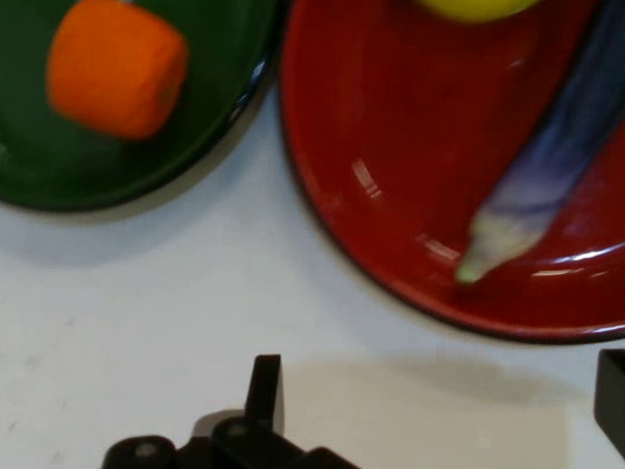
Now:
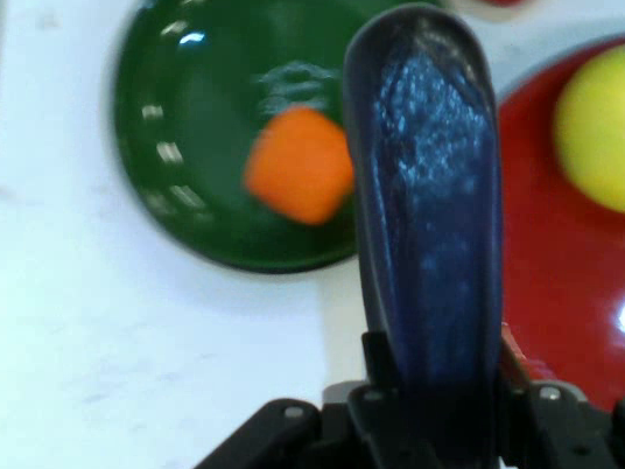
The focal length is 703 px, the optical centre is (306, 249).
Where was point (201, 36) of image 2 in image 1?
out of view
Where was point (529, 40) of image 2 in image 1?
out of view
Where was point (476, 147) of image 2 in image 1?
out of view
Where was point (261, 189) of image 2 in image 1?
[66, 108]
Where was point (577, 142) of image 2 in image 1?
out of view
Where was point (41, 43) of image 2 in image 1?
out of view
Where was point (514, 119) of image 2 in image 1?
out of view
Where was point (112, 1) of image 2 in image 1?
out of view
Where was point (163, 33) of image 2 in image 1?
out of view
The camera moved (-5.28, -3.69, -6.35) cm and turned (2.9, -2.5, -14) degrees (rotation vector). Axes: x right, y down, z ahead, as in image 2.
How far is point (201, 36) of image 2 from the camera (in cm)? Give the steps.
Same point in image 1: out of view, so can't triangulate
Estimated depth ≈ 45.6 cm
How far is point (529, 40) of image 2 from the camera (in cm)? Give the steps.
Same point in image 1: out of view, so can't triangulate
Estimated depth ≈ 42.7 cm
